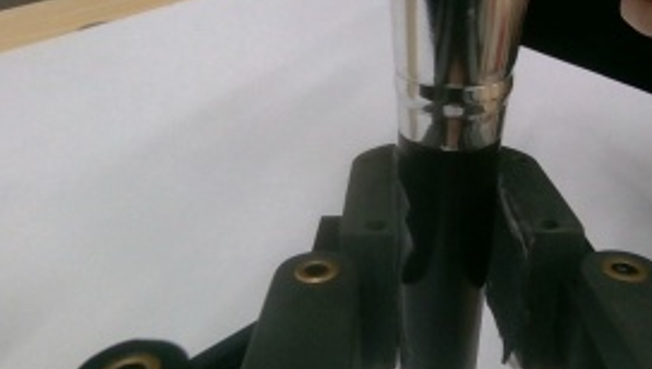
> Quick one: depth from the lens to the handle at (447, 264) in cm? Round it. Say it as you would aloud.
Nine centimetres
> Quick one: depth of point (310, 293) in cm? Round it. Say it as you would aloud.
Seven centimetres
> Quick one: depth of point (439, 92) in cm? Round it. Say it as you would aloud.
Seven centimetres
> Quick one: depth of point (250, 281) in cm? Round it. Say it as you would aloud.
Twenty-five centimetres
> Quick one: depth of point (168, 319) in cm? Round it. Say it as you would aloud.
Twenty-three centimetres
